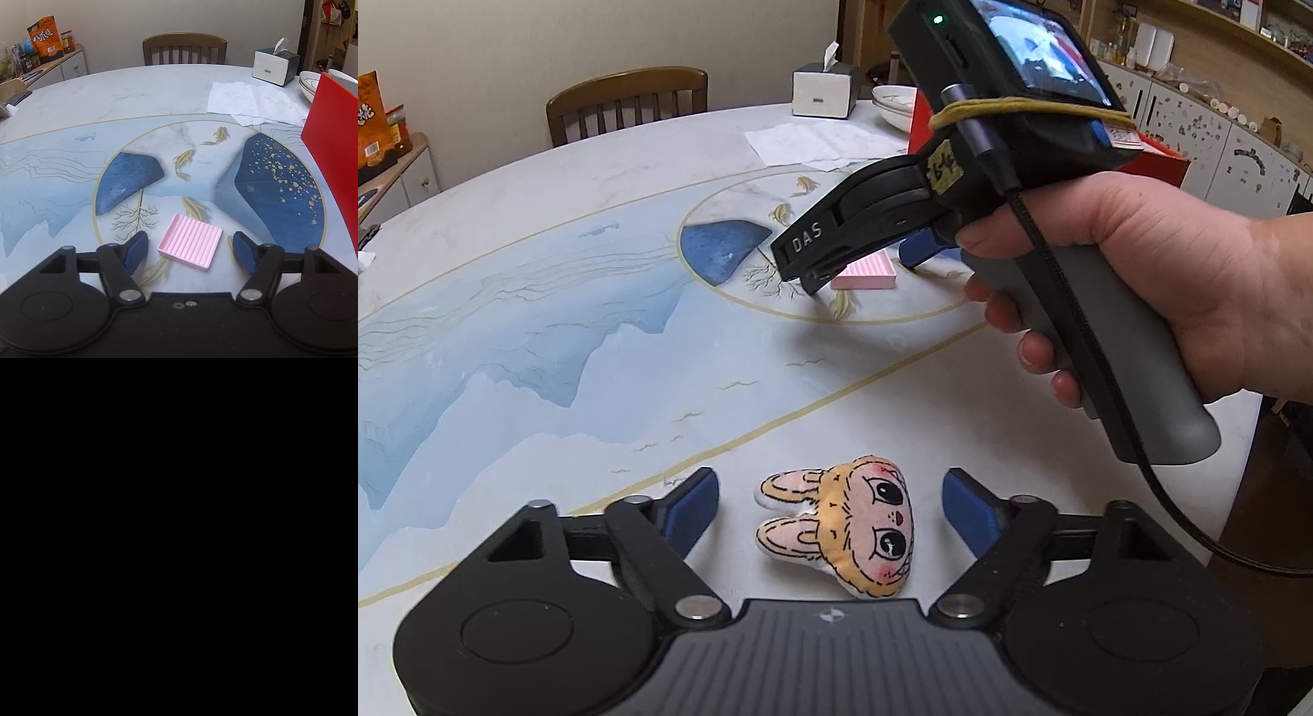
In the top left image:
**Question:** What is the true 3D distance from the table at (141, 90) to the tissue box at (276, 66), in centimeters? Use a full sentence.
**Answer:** The table at (141, 90) and the tissue box at (276, 66) sit about 30.9 cm from each other.

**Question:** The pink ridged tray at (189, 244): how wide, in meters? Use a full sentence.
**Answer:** The pink ridged tray at (189, 244) measures 0.043 m across.

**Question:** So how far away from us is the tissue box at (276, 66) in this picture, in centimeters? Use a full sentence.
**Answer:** The tissue box at (276, 66) appears at a camera distance of 38.4 cm.

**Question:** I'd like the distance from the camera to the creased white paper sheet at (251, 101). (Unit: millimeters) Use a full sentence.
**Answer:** The distance between the lens and the creased white paper sheet at (251, 101) is 331 mm.

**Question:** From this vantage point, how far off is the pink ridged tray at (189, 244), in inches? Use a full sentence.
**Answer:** Seen from the camera, the pink ridged tray at (189, 244) lies at a depth of 6.2 in.

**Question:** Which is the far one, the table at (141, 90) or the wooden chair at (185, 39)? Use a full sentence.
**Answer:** In this photo, of the table at (141, 90) and the wooden chair at (185, 39), the more distant one is the wooden chair.

